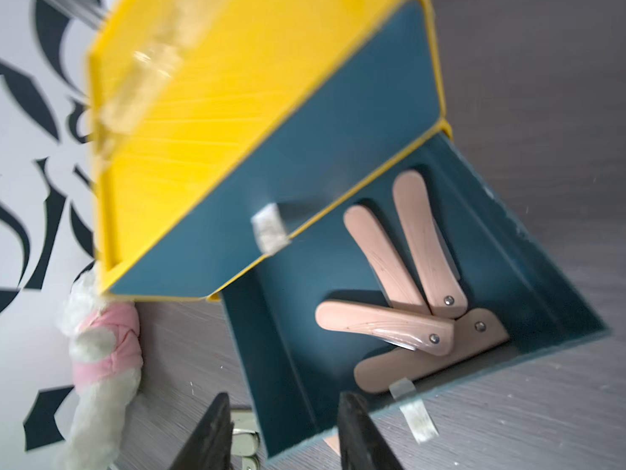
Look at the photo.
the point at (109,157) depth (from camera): 177 mm
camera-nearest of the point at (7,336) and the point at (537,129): the point at (537,129)
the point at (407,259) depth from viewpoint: 204 mm
